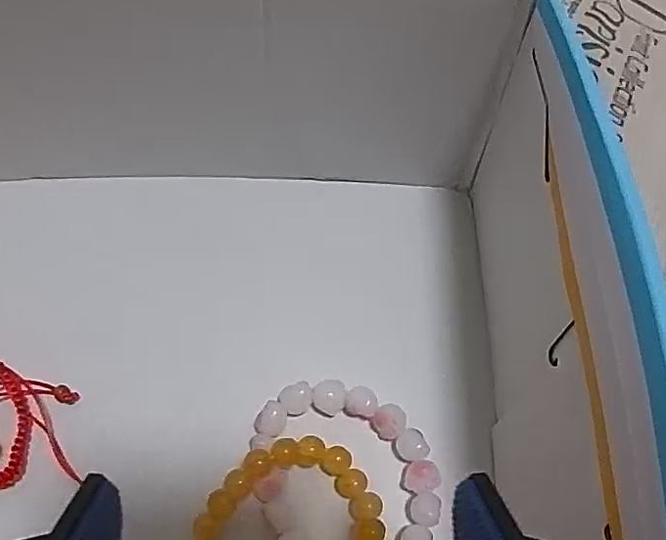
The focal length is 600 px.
> the depth at the open white box at (131, 88), in cm? Roughly is fine. Answer in a sentence.
The camera is separated from the open white box at (131, 88) by 22 centimetres.
> Please report the distance between the lens and pixel (16, 5). Use cm. Roughly is fine. Answer in a sentence.
The z-distance from the camera to pixel (16, 5) is 18 centimetres.
> What depth does the camera see pixel (321, 205) at, in cm? Roughly is fine. Answer in a sentence.
The camera is separated from pixel (321, 205) by 26 centimetres.
